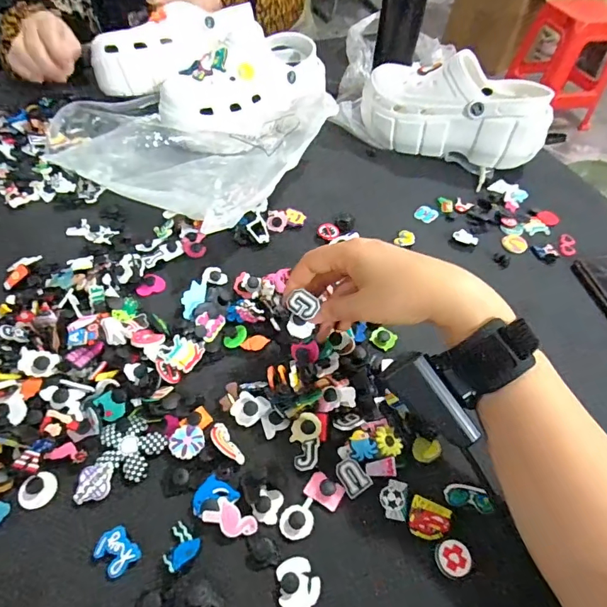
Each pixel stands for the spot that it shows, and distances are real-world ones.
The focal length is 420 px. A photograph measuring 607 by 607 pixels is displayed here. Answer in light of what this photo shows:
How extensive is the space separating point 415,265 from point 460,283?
0.030 metres

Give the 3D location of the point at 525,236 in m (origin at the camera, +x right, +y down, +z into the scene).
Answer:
(0.262, -0.079, 0.501)

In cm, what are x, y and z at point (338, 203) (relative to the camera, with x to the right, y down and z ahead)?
(4.4, -12.6, 53.5)

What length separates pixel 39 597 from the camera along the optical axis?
10.77 inches

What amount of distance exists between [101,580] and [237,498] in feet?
0.325

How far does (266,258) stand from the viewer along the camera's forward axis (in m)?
0.479

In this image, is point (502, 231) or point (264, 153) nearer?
point (264, 153)

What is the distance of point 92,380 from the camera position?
1.146 feet

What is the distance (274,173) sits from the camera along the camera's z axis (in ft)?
1.446

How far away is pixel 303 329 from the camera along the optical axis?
1.126 feet

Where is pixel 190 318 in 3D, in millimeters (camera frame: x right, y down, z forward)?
(-106, 14, 398)

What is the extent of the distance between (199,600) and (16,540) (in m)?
0.136

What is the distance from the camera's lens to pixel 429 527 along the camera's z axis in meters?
0.296

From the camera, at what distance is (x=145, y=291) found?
429 millimetres

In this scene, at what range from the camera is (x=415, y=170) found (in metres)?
0.586

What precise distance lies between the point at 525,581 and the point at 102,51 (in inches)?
28.41

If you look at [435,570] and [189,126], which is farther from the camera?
[189,126]

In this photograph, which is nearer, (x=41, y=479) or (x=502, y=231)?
(x=41, y=479)

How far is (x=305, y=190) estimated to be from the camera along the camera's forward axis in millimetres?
550

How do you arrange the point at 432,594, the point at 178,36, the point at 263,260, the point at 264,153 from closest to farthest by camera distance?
the point at 432,594
the point at 264,153
the point at 263,260
the point at 178,36

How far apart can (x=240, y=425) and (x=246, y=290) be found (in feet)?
0.453

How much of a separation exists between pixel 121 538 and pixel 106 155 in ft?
1.435

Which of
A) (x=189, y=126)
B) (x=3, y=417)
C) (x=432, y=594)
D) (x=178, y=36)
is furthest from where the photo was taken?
(x=178, y=36)
